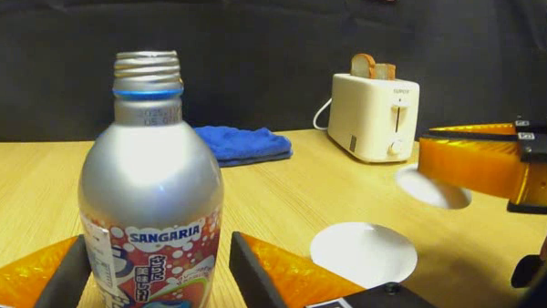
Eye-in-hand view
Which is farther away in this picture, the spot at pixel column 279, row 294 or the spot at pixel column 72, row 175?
the spot at pixel column 72, row 175
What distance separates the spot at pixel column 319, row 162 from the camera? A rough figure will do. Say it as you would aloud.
fifty-two centimetres
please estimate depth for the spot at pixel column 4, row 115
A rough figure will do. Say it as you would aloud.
thirty-nine centimetres
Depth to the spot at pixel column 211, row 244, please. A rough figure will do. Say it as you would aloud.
twelve centimetres
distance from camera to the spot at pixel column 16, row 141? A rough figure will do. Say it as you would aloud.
forty-two centimetres
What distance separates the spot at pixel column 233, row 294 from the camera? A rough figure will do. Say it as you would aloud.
twenty-one centimetres
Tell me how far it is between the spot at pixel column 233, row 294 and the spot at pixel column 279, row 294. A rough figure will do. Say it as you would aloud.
thirteen centimetres
